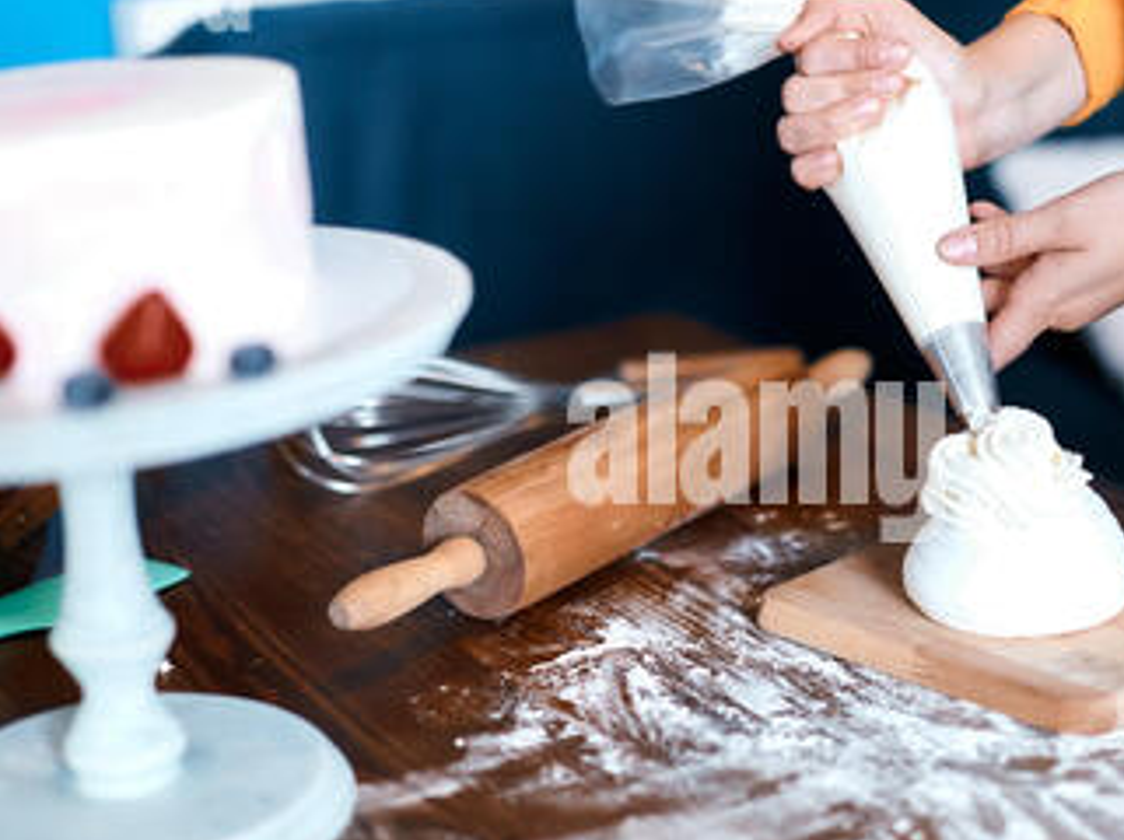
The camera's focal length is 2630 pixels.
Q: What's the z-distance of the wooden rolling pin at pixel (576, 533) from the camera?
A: Roughly 1.24 m.
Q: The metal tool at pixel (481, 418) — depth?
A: Roughly 1.54 m.
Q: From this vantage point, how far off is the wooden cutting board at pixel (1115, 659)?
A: Roughly 1.13 m.
